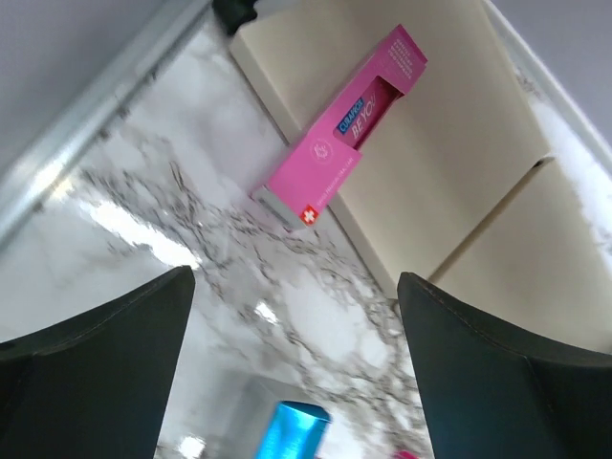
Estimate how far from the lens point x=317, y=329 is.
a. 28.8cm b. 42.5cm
a
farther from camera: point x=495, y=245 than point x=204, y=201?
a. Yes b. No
a
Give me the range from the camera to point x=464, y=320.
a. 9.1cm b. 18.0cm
a
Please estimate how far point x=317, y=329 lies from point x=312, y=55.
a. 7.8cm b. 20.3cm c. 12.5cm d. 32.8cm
b
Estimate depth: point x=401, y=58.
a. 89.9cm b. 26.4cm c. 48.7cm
b
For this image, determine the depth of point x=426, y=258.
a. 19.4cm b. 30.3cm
b
